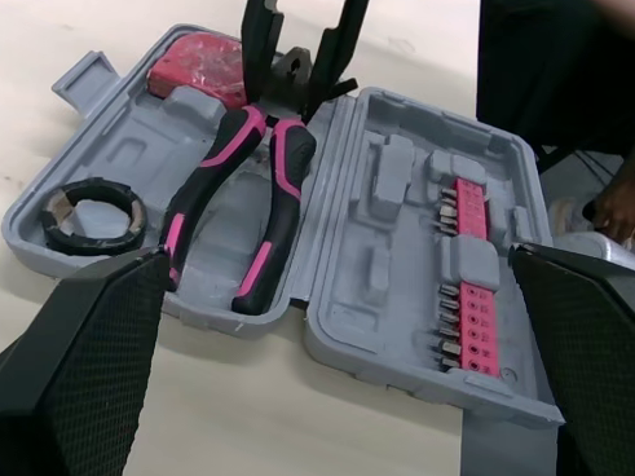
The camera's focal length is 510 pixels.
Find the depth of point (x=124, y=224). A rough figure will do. 22 cm
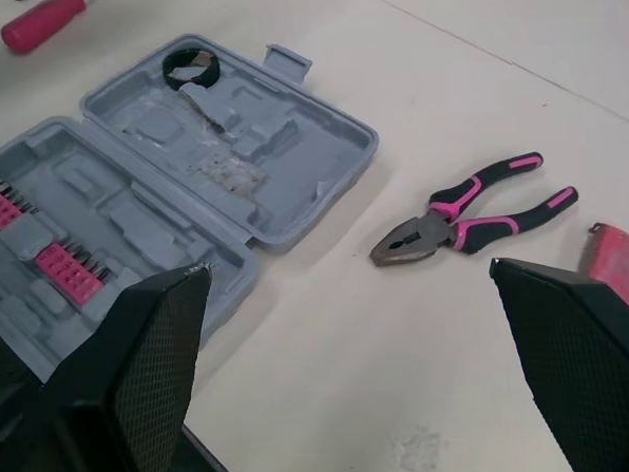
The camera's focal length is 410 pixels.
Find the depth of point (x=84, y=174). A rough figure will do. 28 cm
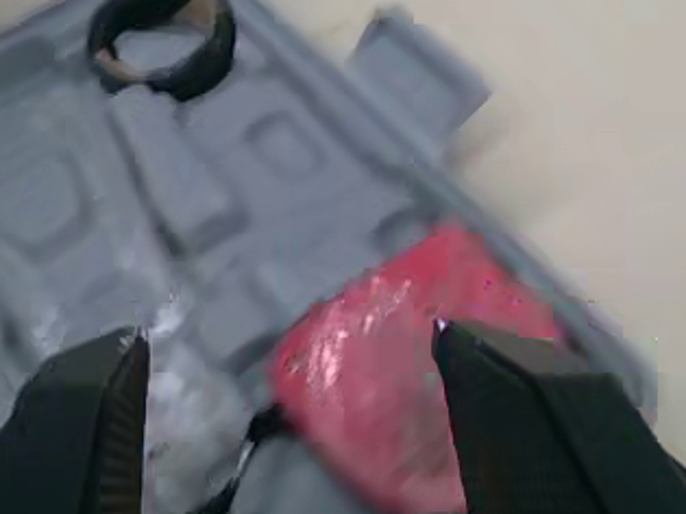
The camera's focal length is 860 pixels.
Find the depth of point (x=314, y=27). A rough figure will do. 28 cm
